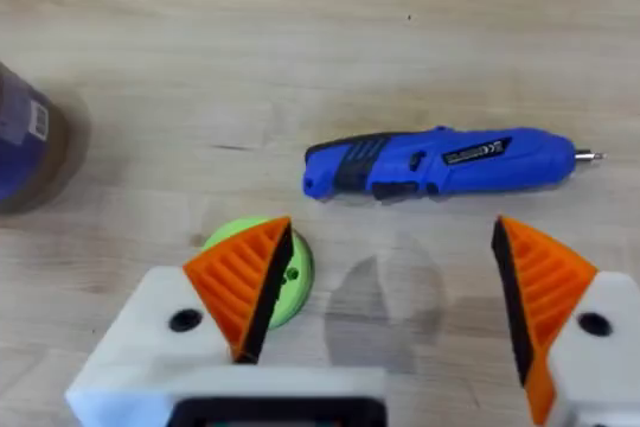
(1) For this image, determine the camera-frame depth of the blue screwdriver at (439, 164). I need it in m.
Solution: 0.317
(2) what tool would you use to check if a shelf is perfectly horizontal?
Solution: a spirit level
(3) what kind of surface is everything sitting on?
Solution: a light wooden surface
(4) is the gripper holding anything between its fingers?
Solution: no, the fingers are open and empty
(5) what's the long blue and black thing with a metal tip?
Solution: an electric screwdriver
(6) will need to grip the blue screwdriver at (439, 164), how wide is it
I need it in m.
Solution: 0.051
